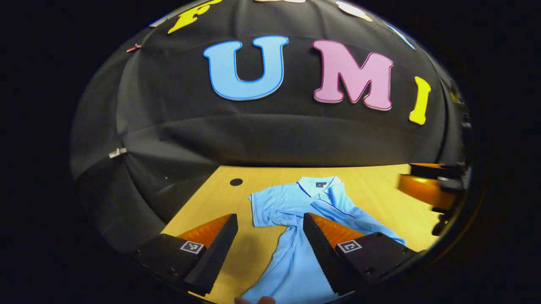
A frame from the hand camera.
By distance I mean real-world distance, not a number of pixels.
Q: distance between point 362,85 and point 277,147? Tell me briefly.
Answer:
The distance of point 362,85 from point 277,147 is about 0.431 meters.
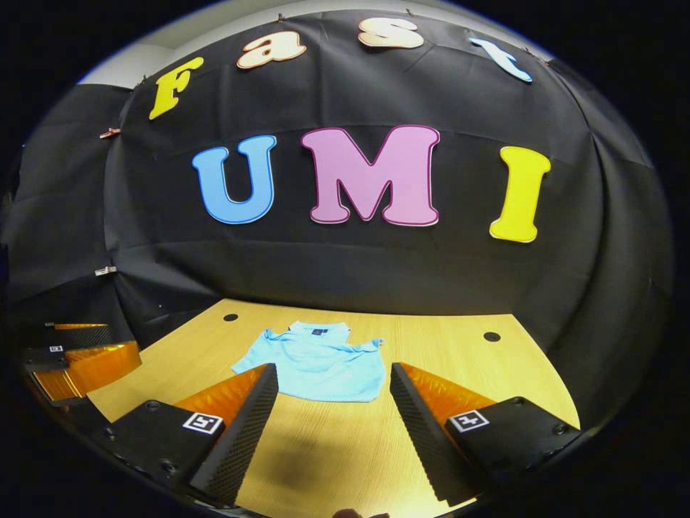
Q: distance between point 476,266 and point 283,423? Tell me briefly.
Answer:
The distance of point 476,266 from point 283,423 is about 0.634 meters.
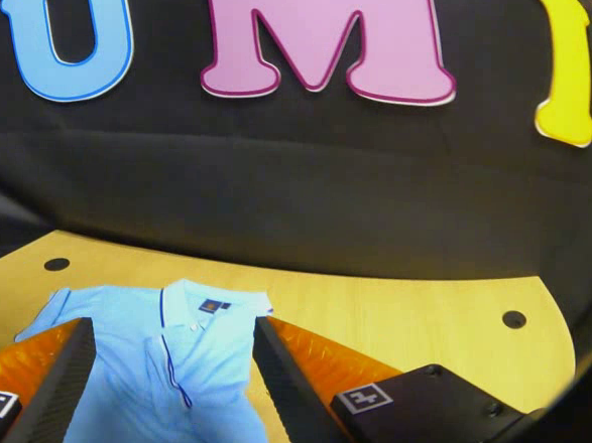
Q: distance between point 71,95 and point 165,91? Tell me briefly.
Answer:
The distance of point 71,95 from point 165,91 is about 0.167 meters.
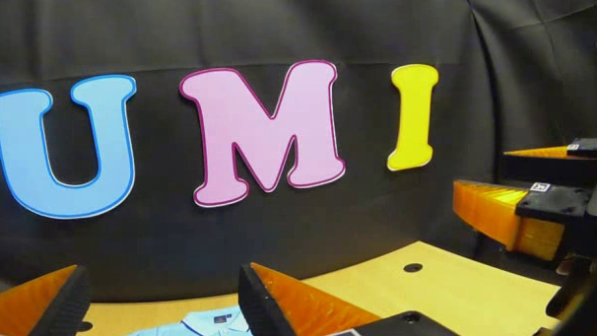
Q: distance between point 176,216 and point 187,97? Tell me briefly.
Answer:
The distance of point 176,216 from point 187,97 is about 0.286 meters.
